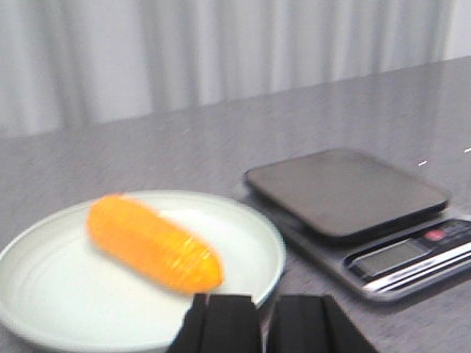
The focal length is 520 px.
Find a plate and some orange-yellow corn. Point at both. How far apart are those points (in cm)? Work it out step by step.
Plate: pixel (60, 293), depth ≈ 36.7 cm
Orange-yellow corn: pixel (124, 228), depth ≈ 38.0 cm
Gap across the image ≈ 6.1 cm
Depth gap = 38.0 − 36.7 = 1.3 cm
Distance = √(gap across the image² + depth gap²) = √(6.1² + 1.3²) = 6.2 cm
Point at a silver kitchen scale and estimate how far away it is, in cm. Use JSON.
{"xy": [374, 224], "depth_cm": 40.4}
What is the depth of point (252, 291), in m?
0.364
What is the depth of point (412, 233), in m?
0.413
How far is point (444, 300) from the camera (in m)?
0.360
